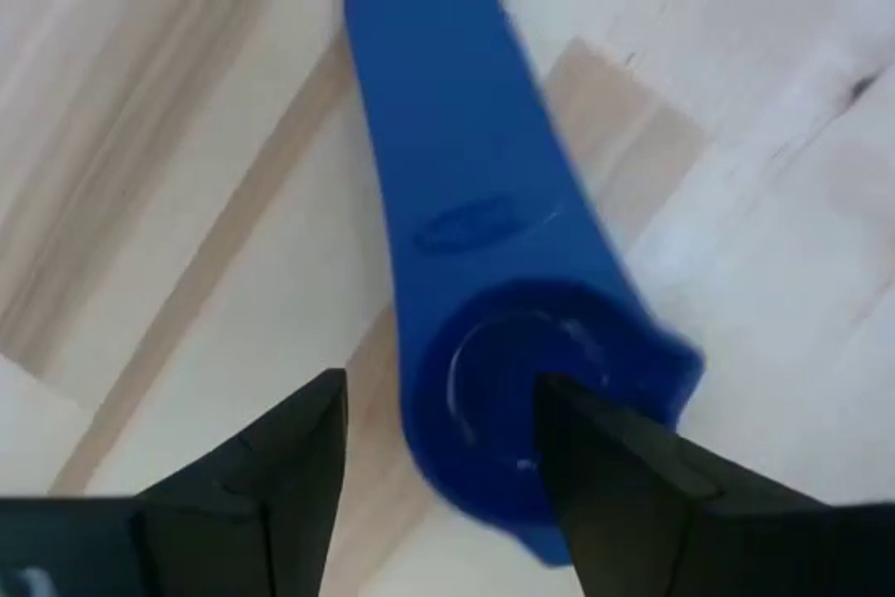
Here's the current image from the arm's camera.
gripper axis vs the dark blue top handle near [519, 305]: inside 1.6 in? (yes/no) yes
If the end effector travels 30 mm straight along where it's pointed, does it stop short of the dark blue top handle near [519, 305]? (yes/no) no
